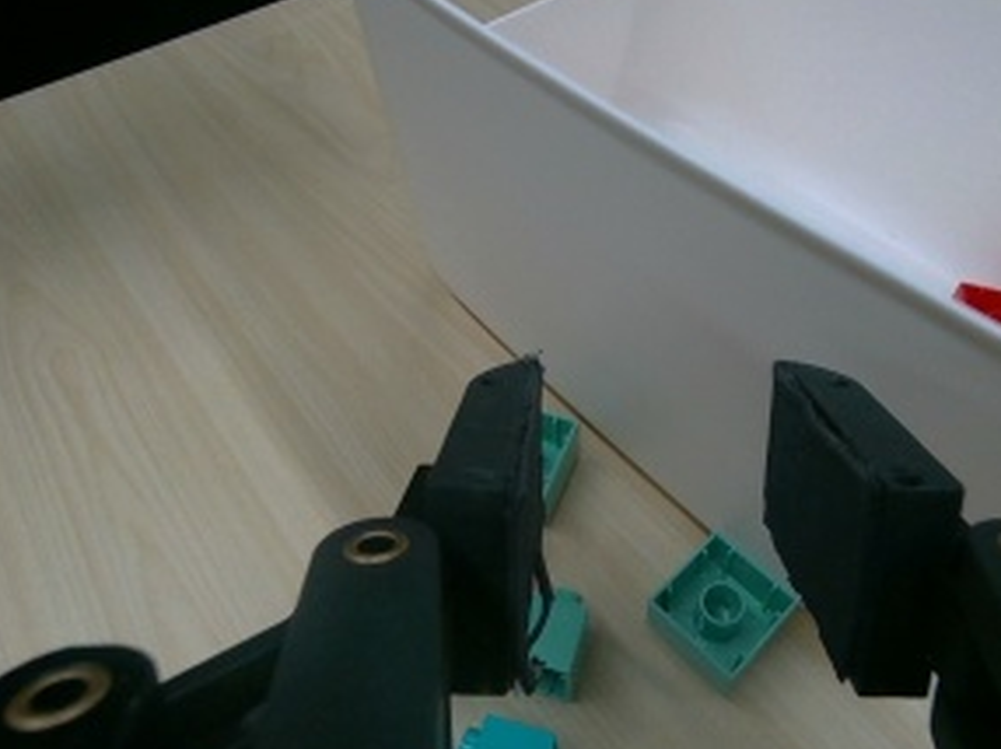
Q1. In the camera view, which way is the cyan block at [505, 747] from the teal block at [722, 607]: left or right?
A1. left

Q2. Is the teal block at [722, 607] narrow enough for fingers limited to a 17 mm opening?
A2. no

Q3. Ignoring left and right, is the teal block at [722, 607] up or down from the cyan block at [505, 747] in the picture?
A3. up

